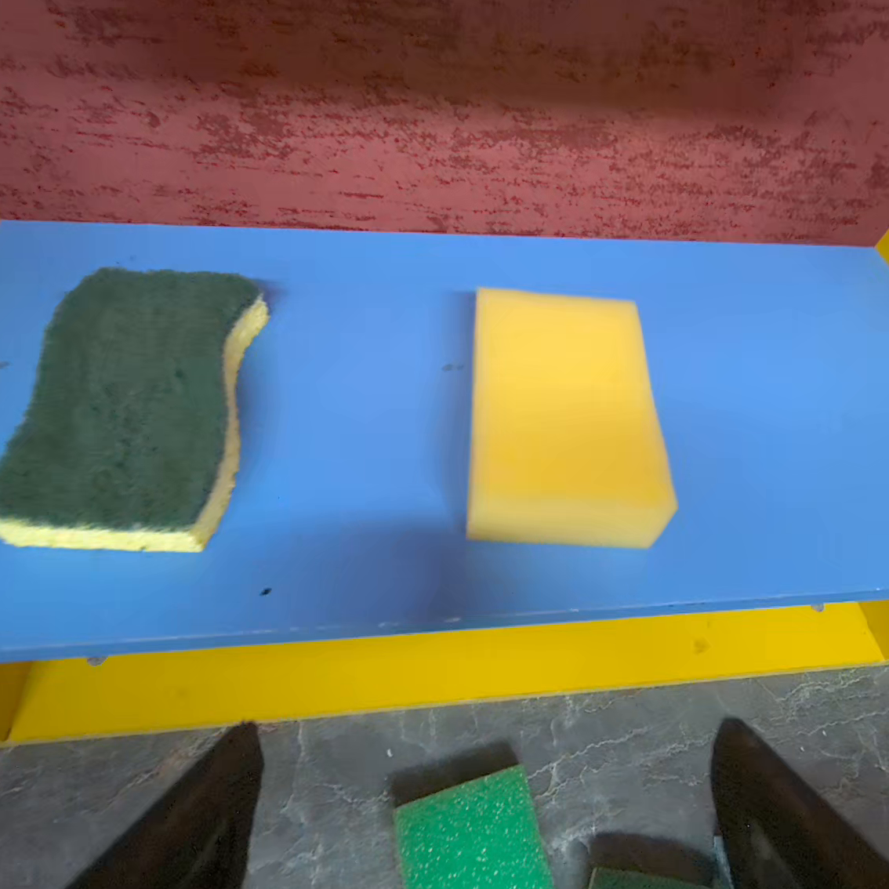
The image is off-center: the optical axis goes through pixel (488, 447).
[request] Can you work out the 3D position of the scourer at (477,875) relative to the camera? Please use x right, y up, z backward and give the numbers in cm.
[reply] (-0.3, -18.3, -24.3)
